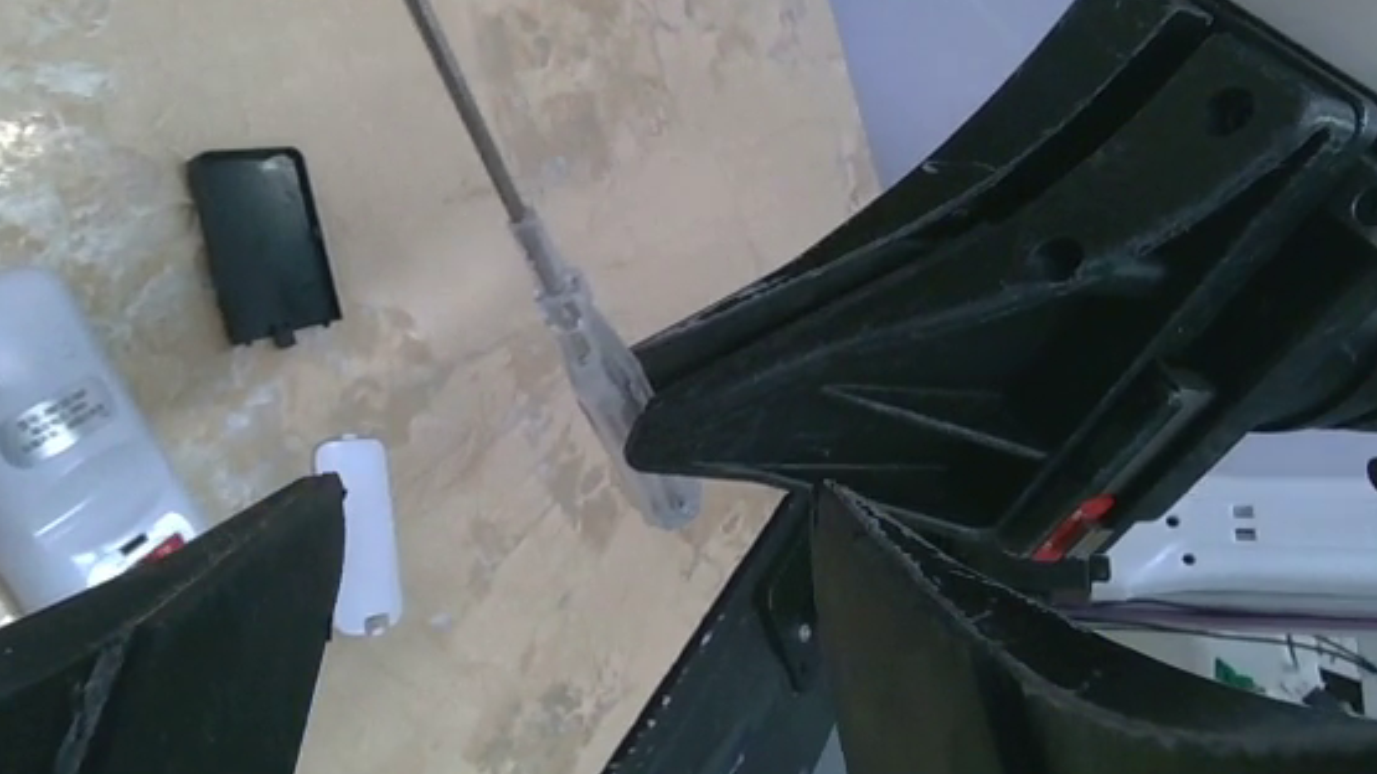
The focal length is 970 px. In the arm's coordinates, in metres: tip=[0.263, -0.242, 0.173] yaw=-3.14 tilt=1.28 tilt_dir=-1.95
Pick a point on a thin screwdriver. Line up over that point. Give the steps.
Thin screwdriver: at (606, 378)
Spot straight below the gripper: (127, 531)
Error right in the picture ≈ 0.015 m
Error up in the picture ≈ 0.022 m
Picture right, in the arm's axes = (cos(yaw), sin(yaw)) = (cos(-3.14), sin(-3.14)) = (-1.000, -0.002)
Picture up, in the arm's axes = (-sin(yaw), cos(yaw)) = (0.002, -1.000)
Move = error right × picture right + error up × picture up = 0.015 × (-1.000, -0.002) + 0.022 × (0.002, -1.000) = (-0.015, -0.022) m
New position = tip + move = (0.263, -0.242) + (-0.015, -0.022) = (0.248, -0.264) m
Length of the move = √((-0.015)² + (-0.022)²) = 0.027 m
Lined up before moving (within 0.02 m)? 0.027 ≥ 0.02, so no
